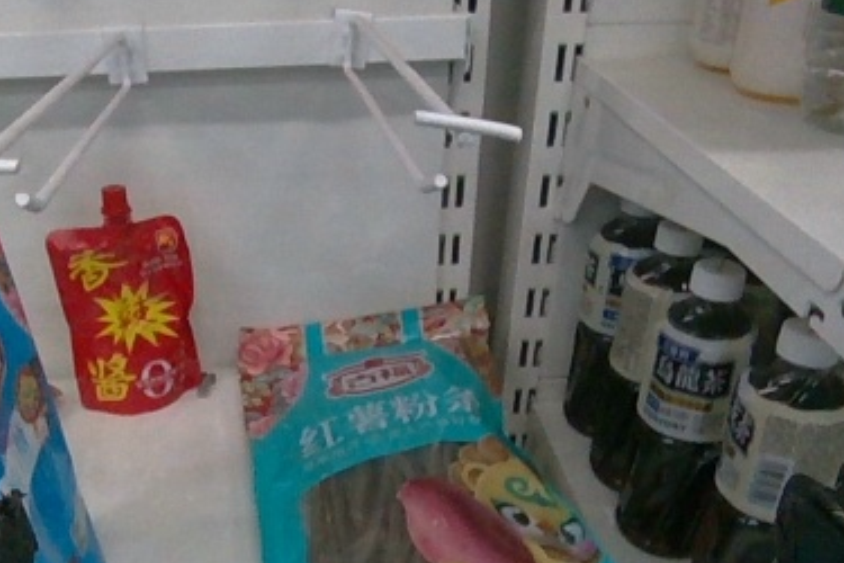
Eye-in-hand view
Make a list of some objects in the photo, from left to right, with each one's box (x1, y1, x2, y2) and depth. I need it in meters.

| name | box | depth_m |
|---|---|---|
| white metal shelf hook | [16, 36, 142, 212] | 0.588 |
| red spouted pouch | [45, 185, 203, 414] | 0.653 |
| dark soda bottle | [563, 200, 659, 435] | 0.664 |
| dark soda bottle | [590, 221, 702, 491] | 0.603 |
| dark soda bottle | [617, 257, 754, 558] | 0.545 |

